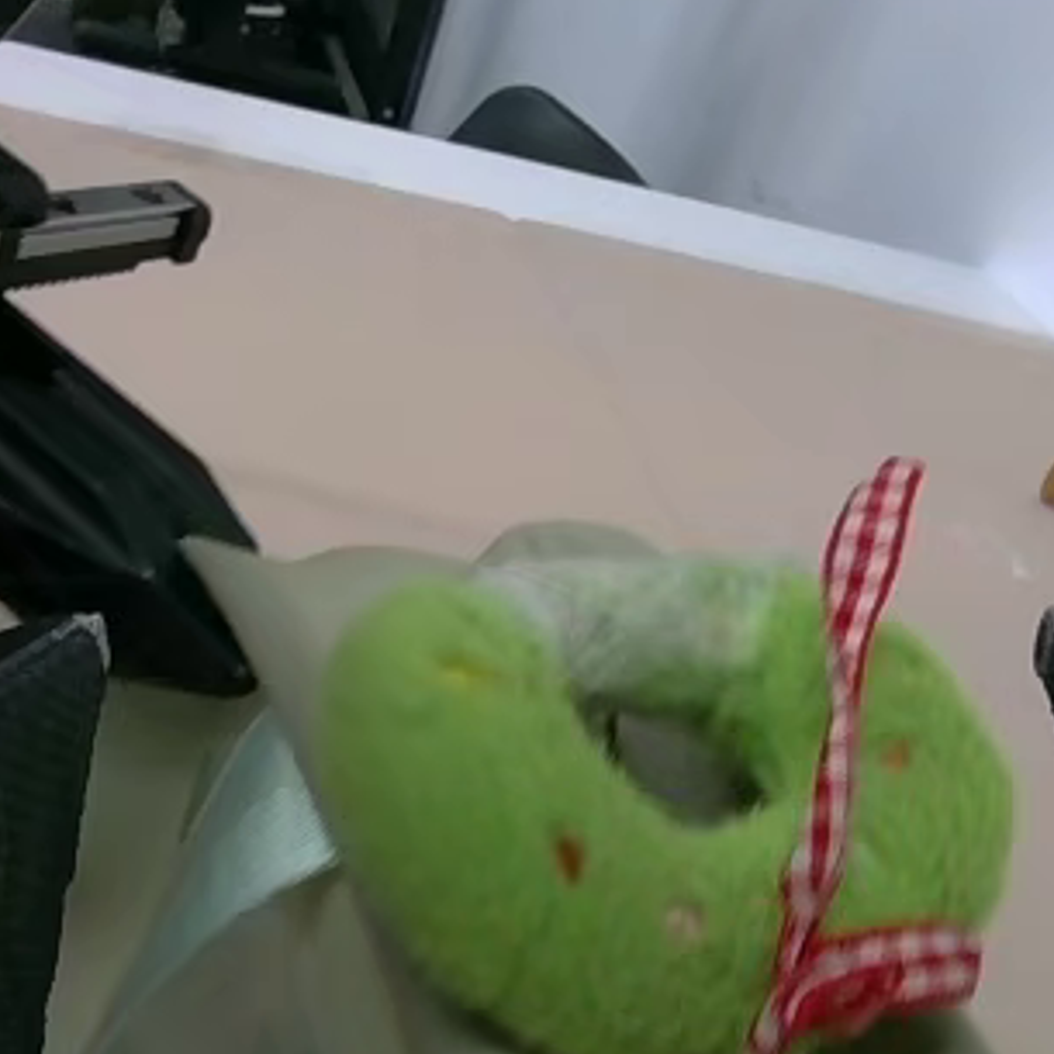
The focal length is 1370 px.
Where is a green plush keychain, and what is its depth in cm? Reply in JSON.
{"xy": [647, 945], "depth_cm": 10.5}
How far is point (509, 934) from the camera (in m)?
0.105
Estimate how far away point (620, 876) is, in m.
0.107
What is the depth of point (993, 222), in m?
0.893
